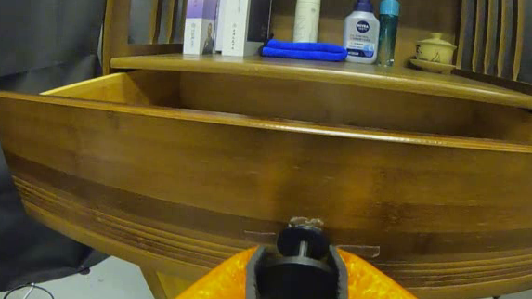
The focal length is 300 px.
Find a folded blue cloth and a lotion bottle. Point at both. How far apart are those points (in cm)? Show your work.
Folded blue cloth: pixel (304, 51), depth: about 46.4 cm
Lotion bottle: pixel (361, 31), depth: about 49.4 cm
Difference across the image: about 11.3 cm
Depth difference = 49.4 - 46.4 = 3.0 cm
Straight-line distance = sqrt(difference across the image^2 + depth difference^2) = sqrt(11.3^2 + 3.0^2) = 11.7 cm
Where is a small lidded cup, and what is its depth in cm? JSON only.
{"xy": [434, 52], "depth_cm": 50.2}
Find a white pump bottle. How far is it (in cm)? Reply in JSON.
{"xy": [307, 6], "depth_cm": 49.8}
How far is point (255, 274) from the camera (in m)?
0.109
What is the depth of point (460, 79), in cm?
41.5
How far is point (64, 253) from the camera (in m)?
0.689
